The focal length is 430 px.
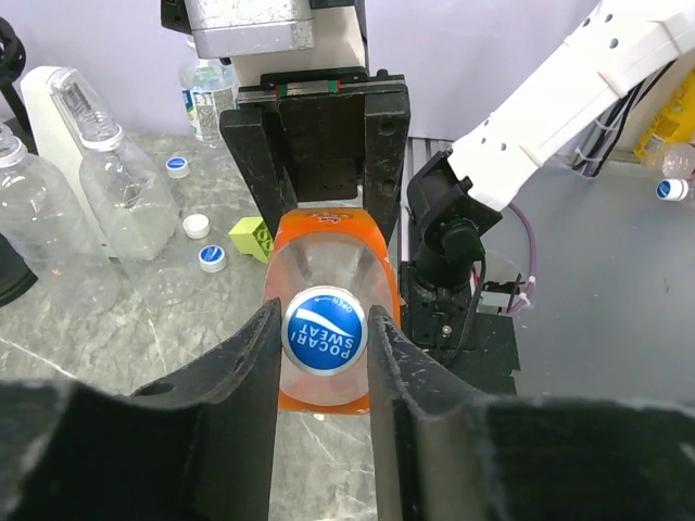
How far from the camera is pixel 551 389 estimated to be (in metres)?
0.42

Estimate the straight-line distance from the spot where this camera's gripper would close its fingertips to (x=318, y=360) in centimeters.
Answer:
1.8

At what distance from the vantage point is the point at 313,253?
18.5 cm

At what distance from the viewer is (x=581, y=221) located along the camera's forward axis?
589 millimetres

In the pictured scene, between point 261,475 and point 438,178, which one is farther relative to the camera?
point 438,178

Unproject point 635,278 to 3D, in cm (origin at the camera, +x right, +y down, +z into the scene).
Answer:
(36.2, 1.9, 52.5)

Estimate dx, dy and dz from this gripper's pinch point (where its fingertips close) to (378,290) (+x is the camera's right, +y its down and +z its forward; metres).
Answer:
(0.020, -0.006, 0.037)

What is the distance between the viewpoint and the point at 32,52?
2.066ft

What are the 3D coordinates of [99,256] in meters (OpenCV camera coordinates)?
(-0.243, -0.006, 0.415)

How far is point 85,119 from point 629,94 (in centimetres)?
64.1

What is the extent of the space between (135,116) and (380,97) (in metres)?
0.65

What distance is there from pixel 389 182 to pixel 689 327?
0.47m

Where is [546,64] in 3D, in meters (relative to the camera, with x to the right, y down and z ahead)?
(0.163, -0.162, 0.342)

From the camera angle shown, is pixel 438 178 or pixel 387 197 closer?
pixel 387 197

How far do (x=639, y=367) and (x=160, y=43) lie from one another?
736mm

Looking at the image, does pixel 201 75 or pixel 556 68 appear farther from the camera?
pixel 201 75

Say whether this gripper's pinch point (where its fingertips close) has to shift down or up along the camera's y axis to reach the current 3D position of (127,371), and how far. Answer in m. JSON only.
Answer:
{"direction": "down", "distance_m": 0.088}

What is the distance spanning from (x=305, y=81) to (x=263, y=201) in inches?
2.46

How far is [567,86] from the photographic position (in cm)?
32.5

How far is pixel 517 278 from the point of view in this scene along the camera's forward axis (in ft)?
1.66

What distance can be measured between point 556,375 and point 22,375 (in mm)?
524

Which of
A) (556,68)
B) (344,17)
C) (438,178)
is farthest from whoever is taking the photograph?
(438,178)

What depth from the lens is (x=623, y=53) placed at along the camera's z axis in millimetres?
300

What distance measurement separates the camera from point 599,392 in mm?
422

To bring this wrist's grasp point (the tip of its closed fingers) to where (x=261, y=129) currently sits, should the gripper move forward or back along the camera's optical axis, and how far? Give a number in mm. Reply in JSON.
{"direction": "forward", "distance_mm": 41}

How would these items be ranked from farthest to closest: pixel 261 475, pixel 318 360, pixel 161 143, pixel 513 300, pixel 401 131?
pixel 161 143
pixel 513 300
pixel 401 131
pixel 318 360
pixel 261 475

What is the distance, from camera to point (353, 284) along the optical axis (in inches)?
6.89
